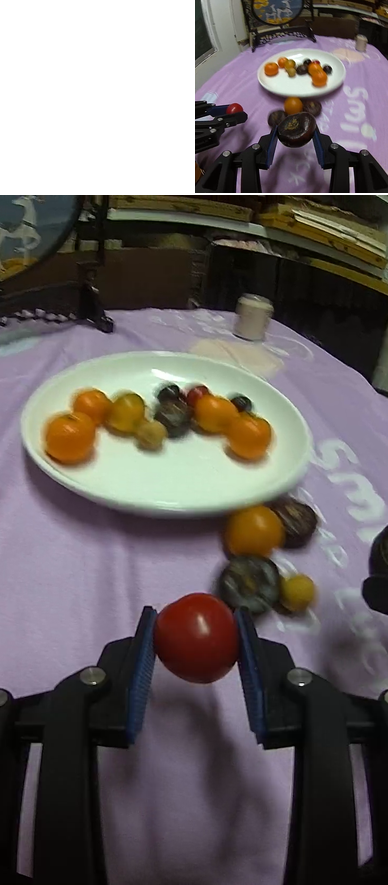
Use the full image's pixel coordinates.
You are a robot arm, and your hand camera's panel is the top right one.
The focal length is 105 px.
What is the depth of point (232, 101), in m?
0.254
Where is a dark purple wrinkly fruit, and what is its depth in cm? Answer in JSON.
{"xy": [297, 129], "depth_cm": 9.8}
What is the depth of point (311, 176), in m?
0.129
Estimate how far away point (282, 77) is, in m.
0.300
